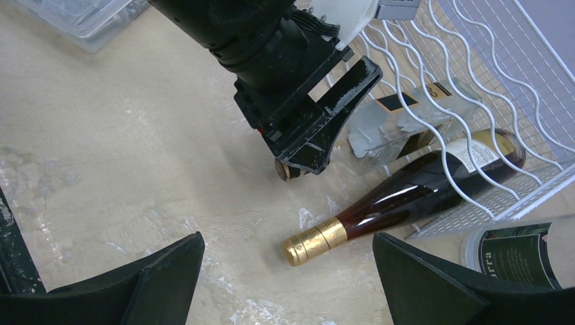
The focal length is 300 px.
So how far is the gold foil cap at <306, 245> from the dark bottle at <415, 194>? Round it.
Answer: approximately 13cm
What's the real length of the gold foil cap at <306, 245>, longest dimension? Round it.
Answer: approximately 7cm
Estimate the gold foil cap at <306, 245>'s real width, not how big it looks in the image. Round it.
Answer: approximately 3cm
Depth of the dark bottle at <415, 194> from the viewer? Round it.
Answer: approximately 32cm
